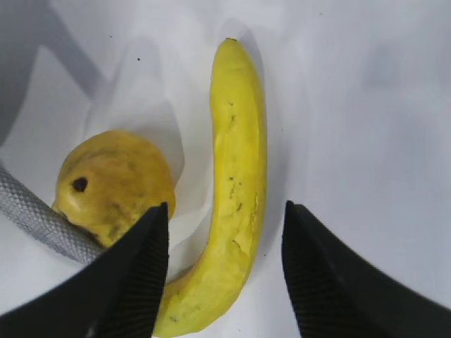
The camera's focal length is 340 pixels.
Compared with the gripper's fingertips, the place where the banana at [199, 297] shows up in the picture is lower.
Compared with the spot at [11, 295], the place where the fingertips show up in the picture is higher.
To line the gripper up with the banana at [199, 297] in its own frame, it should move 1.4 centimetres to the left and 9.8 centimetres down.
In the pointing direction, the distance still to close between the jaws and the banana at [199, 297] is 6.3 centimetres.
